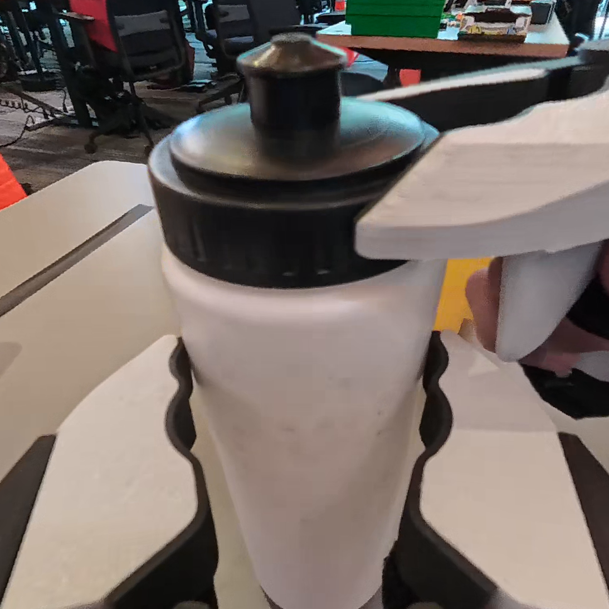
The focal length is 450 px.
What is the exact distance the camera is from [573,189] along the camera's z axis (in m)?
0.075

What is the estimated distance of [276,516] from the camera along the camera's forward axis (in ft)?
0.435

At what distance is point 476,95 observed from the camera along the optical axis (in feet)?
0.457

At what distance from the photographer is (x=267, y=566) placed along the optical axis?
6.29 inches

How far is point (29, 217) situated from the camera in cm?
57.5

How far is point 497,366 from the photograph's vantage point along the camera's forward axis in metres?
0.113

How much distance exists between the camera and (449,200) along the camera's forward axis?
0.077m

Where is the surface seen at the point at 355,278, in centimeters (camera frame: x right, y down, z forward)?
(1.0, -0.4, 8.7)

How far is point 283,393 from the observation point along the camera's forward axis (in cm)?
10.0

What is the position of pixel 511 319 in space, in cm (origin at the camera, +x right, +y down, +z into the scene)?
(4.7, 0.4, 10.0)

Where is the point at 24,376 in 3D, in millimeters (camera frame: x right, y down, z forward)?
(-211, 58, 340)

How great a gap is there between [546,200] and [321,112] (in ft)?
0.147

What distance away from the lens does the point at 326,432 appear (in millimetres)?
108
